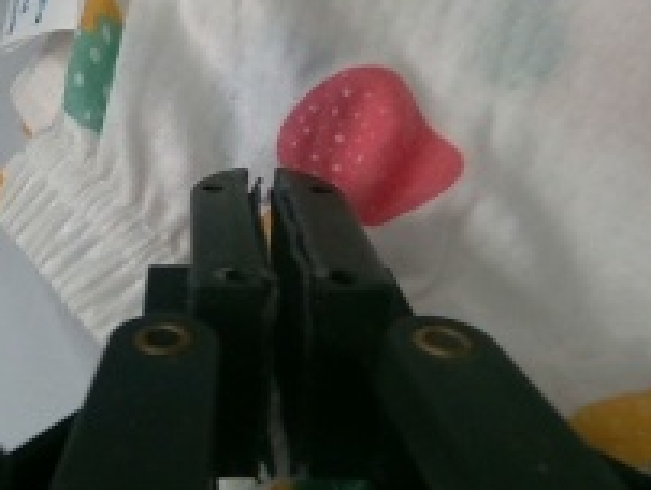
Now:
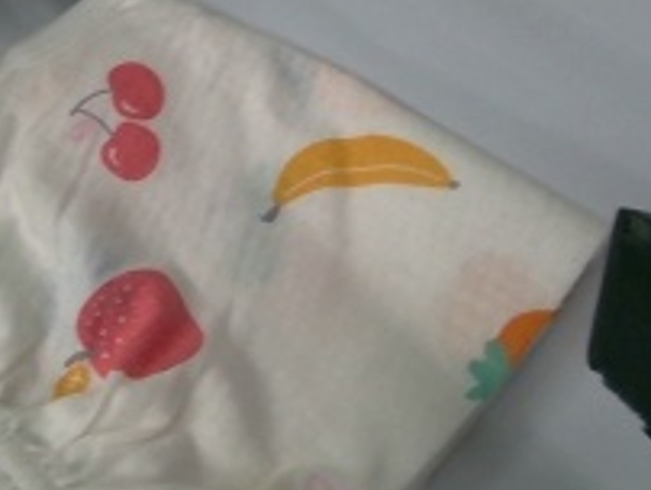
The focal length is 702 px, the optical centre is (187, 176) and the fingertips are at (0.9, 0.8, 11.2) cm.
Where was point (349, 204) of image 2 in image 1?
out of view
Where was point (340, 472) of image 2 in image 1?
out of view
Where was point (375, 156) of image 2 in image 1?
out of view
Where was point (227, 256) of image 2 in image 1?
[481, 47]
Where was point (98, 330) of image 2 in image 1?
[308, 153]
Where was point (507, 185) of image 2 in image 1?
out of view
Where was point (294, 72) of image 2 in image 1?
out of view
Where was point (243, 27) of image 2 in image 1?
out of view
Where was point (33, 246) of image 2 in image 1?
[201, 39]
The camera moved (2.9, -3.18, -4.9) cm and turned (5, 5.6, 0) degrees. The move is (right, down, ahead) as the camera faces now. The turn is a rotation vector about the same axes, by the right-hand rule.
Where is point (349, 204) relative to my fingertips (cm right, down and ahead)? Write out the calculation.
In image 1: out of view, so can't triangulate
Estimated depth ≈ 16.8 cm
Right of the camera = (x - centre x) · depth / focal length = (349 - 187) · 16.8 / 702 = 3.9 cm
Down from the camera = (y - centre y) · depth / focal length = (204 - 176) · 16.8 / 702 = 0.7 cm
Offset = (right, down, depth) - fingertips = (3.9, 0.7, 16.8) - (0.9, 0.8, 11.2) = (3.0, -0.1, 5.6) cm
Would the fingertips close on that exact spot? no
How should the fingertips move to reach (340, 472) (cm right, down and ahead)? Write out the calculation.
In image 1: out of view, so can't triangulate
Estimated depth ≈ 14.5 cm
Right of the camera = (x - centre x) · depth / focal length = (340 - 187) · 14.5 / 702 = 3.2 cm
Down from the camera = (y - centre y) · depth / focal length = (472 - 176) · 14.5 / 702 = 6.1 cm
Offset = (right, down, depth) - fingertips = (3.2, 6.1, 14.5) - (0.9, 0.8, 11.2) = (2.3, 5.3, 3.3) cm
Would the fingertips close on that exact spot? no
